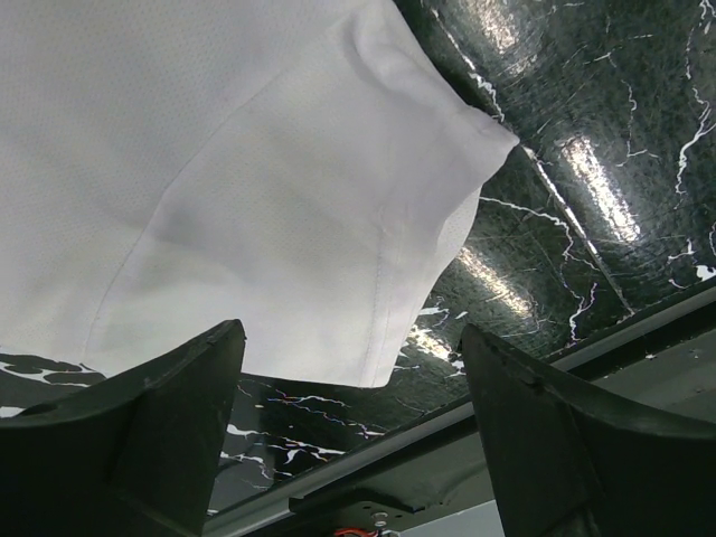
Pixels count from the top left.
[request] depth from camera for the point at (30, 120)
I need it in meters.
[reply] The depth is 0.119m.
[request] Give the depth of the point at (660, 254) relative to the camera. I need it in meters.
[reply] Close to 0.179m.
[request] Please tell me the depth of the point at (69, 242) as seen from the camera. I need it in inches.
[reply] It's about 5.8in away.
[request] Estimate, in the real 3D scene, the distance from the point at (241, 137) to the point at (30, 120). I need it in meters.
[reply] Looks like 0.056m.
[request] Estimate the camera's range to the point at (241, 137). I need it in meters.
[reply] The point at (241, 137) sits about 0.128m away.
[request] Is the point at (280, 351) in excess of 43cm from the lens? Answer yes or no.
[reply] no
